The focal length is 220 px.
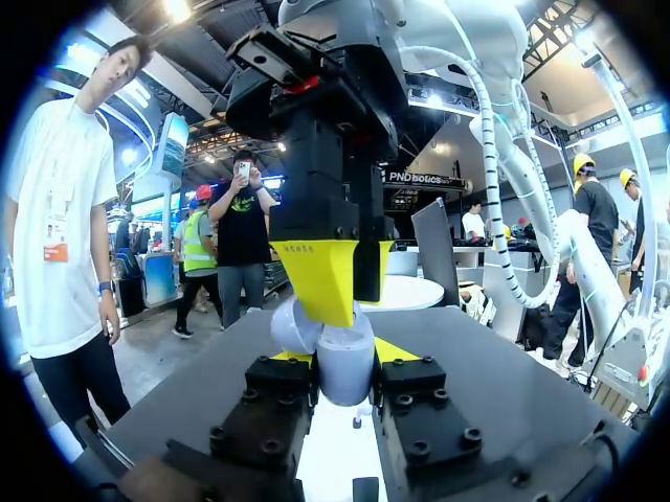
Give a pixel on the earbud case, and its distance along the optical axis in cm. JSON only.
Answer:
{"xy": [345, 380], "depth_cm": 8.7}

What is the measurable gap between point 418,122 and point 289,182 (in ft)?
18.79

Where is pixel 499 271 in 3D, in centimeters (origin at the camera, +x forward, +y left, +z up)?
(170.9, -146.1, -14.6)

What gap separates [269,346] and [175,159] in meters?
3.45

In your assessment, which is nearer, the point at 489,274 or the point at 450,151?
the point at 489,274

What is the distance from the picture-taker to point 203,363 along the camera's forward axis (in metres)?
0.32

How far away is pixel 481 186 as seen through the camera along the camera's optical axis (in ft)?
15.31

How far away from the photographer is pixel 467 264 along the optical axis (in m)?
2.54

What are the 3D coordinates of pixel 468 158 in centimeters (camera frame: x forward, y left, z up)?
(454.3, -311.3, 246.6)

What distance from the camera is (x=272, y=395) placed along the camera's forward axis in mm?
69

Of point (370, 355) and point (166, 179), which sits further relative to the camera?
point (166, 179)

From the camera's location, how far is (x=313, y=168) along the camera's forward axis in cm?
7.4

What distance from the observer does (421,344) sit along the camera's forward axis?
1.392 ft

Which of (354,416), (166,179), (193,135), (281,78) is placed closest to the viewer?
(281,78)

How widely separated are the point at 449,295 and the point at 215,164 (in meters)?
6.59

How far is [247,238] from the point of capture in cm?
138.7

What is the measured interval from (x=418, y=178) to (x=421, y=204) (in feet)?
2.79

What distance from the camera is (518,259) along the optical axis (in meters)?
1.48
